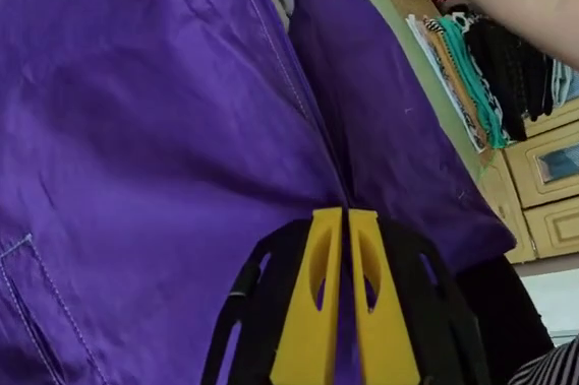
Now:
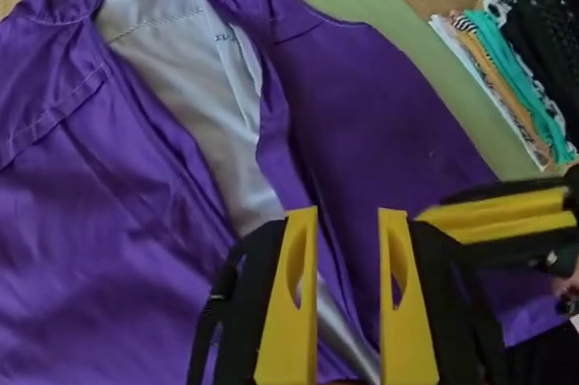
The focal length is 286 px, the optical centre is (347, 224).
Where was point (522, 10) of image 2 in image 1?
[483, 28]
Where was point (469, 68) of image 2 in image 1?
[431, 61]
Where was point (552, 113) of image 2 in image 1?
[493, 106]
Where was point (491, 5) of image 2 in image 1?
[459, 17]
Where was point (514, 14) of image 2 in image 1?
[476, 27]
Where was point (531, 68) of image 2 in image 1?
[482, 69]
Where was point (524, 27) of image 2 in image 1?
[484, 38]
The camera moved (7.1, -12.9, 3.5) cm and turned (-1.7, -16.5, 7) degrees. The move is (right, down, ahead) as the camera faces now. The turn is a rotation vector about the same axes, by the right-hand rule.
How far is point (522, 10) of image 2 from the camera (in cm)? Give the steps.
In image 1: (483, 28)
Lens distortion: too large to triangulate
Depth ≈ 38.3 cm
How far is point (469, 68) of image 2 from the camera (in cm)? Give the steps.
In image 1: (431, 61)
Lens distortion: too large to triangulate
Depth ≈ 44.7 cm
